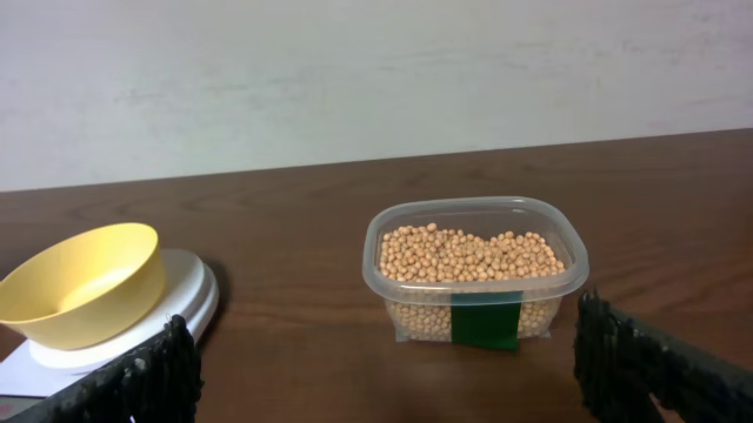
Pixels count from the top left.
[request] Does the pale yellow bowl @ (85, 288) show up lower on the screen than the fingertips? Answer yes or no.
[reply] no
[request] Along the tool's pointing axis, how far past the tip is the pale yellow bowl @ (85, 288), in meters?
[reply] 0.205 meters
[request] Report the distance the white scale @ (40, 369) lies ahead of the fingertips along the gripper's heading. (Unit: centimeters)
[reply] 14.2 centimeters
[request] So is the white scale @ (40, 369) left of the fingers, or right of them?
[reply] left
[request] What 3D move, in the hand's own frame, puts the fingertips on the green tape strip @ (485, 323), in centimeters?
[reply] 7.9 centimeters right, 11.6 centimeters down, 14.3 centimeters forward
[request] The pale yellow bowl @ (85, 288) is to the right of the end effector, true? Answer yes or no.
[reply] no
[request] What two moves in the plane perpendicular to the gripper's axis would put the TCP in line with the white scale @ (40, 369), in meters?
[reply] 0.259 meters left, 0.164 meters down
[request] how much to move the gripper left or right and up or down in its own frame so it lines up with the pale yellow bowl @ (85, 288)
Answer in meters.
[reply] 0.259 meters left, 0.133 meters down
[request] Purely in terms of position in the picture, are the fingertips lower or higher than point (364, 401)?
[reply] higher
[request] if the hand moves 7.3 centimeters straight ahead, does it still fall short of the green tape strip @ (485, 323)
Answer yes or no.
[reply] yes
